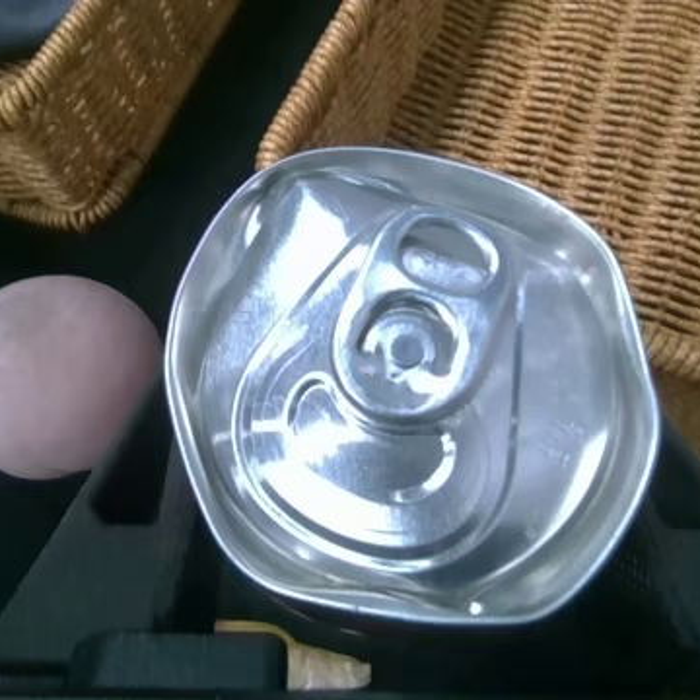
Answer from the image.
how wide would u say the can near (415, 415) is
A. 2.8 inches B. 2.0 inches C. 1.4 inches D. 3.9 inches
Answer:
A
